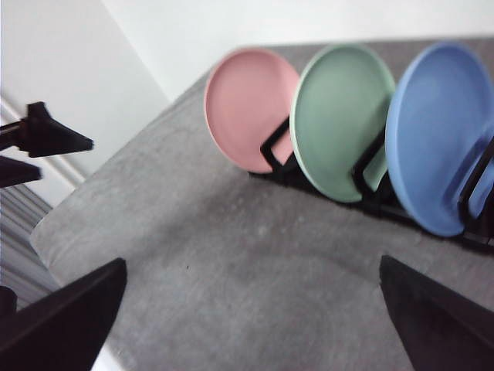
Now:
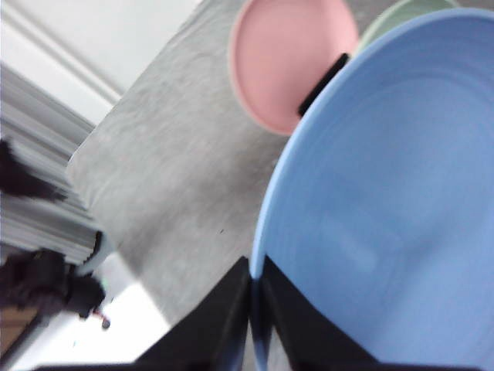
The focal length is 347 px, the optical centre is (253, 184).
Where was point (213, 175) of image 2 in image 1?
[182, 219]
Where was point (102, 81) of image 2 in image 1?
[79, 174]
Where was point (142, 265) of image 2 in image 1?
hidden
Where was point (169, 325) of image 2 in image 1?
[123, 369]
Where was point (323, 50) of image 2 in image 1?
[281, 108]
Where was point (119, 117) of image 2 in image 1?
[93, 185]
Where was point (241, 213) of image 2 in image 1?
[207, 248]
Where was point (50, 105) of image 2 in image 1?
[23, 194]
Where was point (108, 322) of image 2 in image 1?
out of view
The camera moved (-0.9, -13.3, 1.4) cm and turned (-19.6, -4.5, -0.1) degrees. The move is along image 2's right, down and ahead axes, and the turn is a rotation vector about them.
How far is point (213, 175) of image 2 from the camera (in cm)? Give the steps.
Same point in image 1: (182, 219)
Lens distortion: small
Corrected for the turn = (182, 219) rotated by (19.6, 4.5, 0.1) degrees = (209, 99)
Disparity in y = 99 - 175 = -76 px
Pixels from centre = 99 - 184 = -85 px
Depth = (focal length × move down - pixels from centre × move ahead) / disparity = (347 × (-13.3) - (-85) × 1.4) / (-76) = (-4615.1 - (-119)) / (-76) = -4496.1 / (-76) = 59.2 cm
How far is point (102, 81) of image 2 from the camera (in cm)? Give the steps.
Same point in image 1: (79, 174)
Lens distortion: small
Corrected for the turn = (79, 174) rotated by (19.6, 4.5, 0.1) degrees = (101, 51)
Disparity in y = 51 - 81 = -30 px
Pixels from centre = 51 - 184 = -133 px
Depth = (focal length × move down - pixels from centre × move ahead) / disparity = (347 × (-13.3) - (-133) × 1.4) / (-30) = (-4615.1 - (-186.2)) / (-30) = -4428.9 / (-30) = 147.6 cm
